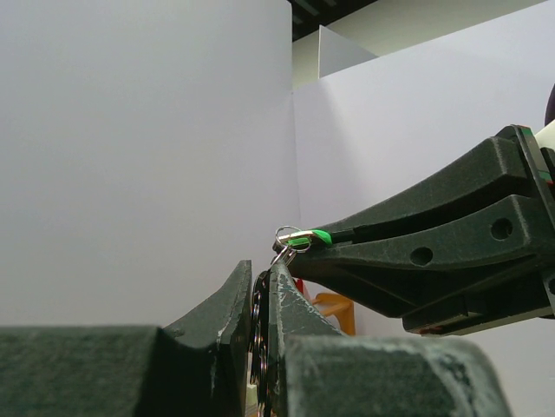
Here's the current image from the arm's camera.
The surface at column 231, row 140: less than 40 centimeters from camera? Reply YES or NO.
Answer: NO.
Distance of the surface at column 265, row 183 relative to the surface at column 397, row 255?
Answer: 79.0 centimeters.
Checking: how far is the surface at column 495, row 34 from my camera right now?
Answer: 70.3 centimeters.
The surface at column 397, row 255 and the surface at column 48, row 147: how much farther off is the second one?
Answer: 39.8 centimeters.
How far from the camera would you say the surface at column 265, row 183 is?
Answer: 93.0 centimeters.
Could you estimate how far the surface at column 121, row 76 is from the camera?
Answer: 64.9 centimeters.
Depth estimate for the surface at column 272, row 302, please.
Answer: 9.5 centimeters.
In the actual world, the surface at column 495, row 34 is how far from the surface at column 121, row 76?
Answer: 77.1 centimeters.
